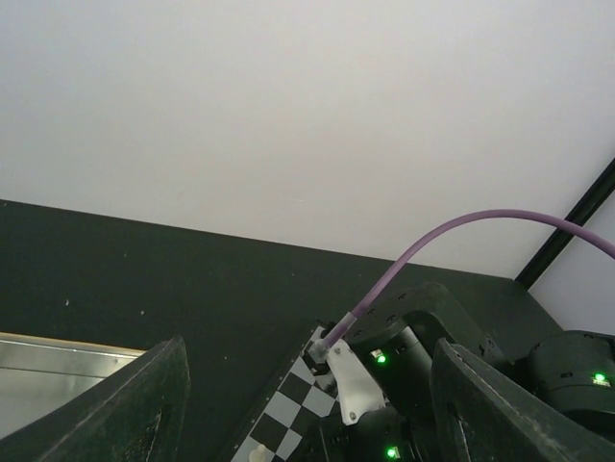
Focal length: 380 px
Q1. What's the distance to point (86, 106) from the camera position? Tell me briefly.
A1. Somewhere near 52.6 centimetres.

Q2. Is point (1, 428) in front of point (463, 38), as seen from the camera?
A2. Yes

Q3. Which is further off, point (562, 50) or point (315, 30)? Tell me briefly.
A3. Probably point (562, 50).

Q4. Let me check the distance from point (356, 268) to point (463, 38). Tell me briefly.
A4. Looks like 42.2 centimetres.

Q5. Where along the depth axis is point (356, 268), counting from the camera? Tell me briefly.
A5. Approximately 72.0 centimetres.

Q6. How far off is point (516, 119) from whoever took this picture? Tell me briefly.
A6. That's 67.9 centimetres.

